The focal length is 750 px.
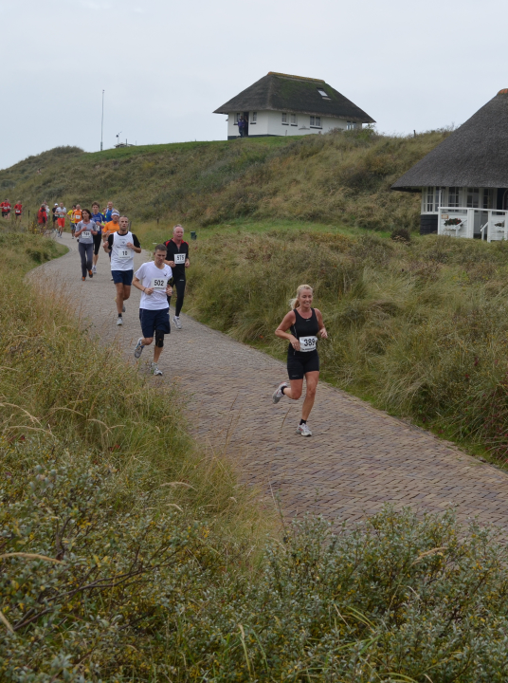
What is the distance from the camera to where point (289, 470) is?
741 cm

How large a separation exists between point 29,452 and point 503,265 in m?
15.9

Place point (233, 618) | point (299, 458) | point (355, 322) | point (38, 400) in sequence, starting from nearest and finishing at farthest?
point (233, 618), point (38, 400), point (299, 458), point (355, 322)

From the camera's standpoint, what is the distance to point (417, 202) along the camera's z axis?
37.0 metres

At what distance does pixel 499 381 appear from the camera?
8766 mm

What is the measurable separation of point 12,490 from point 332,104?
71.7 meters

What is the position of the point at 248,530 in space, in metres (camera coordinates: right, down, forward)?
(-0.04, 1.34, 5.29)

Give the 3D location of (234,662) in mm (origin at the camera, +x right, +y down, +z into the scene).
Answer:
(-84, 1386, 3229)

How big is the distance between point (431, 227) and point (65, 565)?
3269cm

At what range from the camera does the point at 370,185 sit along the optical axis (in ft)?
131

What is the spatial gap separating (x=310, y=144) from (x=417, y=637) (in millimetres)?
48227

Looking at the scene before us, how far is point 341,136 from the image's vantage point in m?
50.4

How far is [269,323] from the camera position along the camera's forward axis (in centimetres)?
1459

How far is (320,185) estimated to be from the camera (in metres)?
40.9

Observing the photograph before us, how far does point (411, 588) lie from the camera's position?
366cm

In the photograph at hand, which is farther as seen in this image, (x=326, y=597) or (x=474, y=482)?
(x=474, y=482)

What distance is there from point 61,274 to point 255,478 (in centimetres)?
1587

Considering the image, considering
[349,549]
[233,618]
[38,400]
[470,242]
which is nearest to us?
[233,618]

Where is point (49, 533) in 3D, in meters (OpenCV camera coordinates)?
(-0.95, 0.90, 3.48)

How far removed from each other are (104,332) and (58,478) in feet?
33.3

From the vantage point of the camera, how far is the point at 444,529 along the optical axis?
4227mm

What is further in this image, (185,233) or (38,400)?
(185,233)

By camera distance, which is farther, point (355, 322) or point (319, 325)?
point (355, 322)
